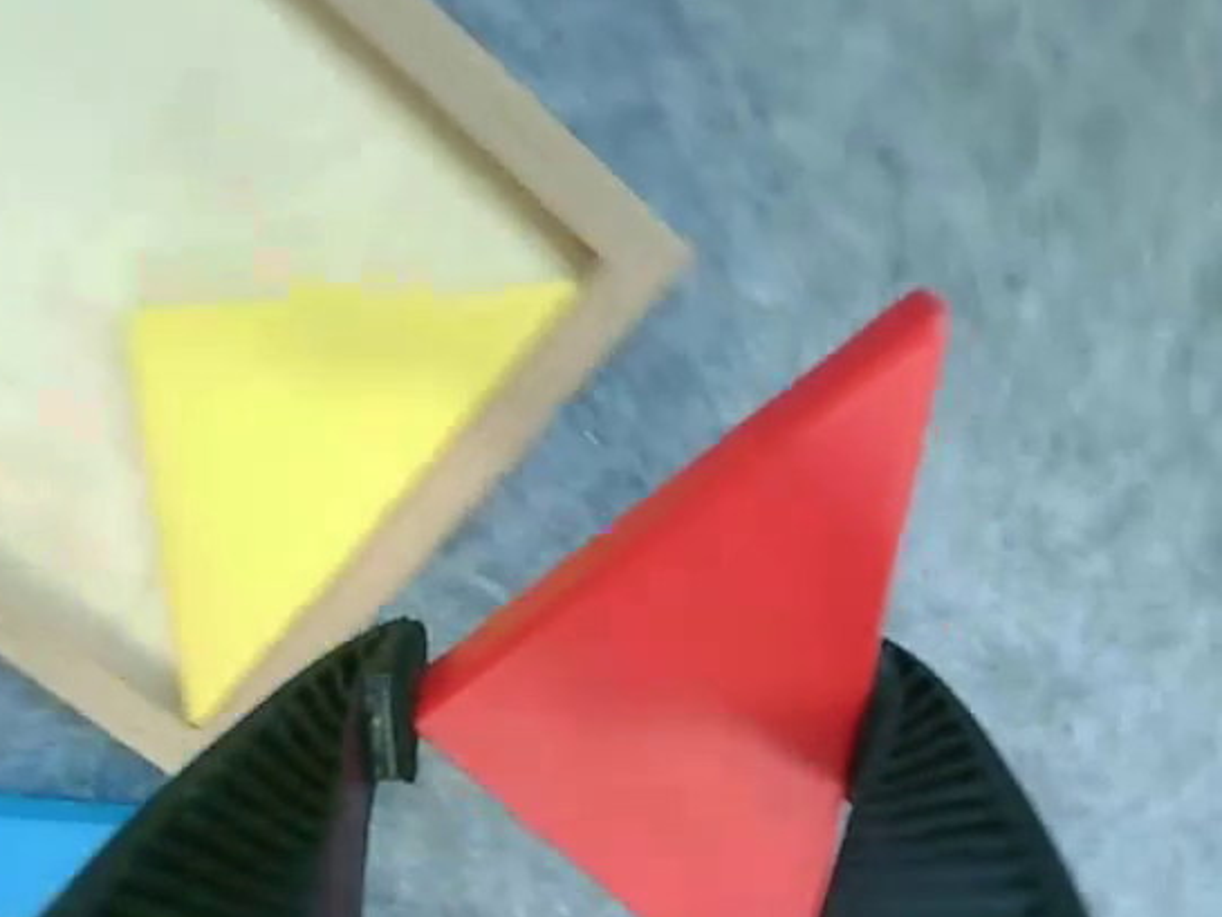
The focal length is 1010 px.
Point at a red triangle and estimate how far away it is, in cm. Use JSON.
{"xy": [662, 702], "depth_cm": 11.0}
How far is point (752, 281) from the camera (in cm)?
16.6
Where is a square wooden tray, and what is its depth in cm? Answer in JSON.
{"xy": [59, 126], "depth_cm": 15.1}
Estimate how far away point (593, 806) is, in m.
0.116
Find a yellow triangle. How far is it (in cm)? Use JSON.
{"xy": [297, 411], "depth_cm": 15.5}
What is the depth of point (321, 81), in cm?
15.2
